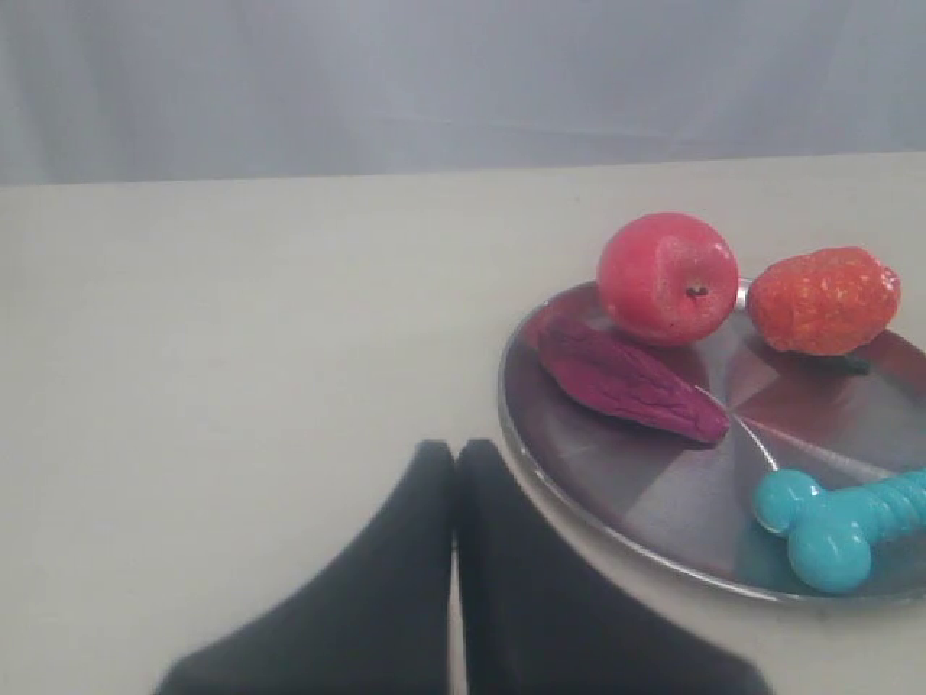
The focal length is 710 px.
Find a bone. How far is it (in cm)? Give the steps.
Location: (831, 527)
Opposite edges: (839, 489), (840, 592)
Size in the image = √((840 - 839)² + (592 - 489)²) = 103 px
True size ≈ 4.4 cm
Depth = focal length · true size / size in the image = 710 · 4.4 / 103 = 30.3 cm
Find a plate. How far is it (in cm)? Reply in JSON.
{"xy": [579, 485], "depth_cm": 33.3}
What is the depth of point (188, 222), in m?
0.57
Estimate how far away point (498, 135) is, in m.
0.87
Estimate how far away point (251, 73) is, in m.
0.79
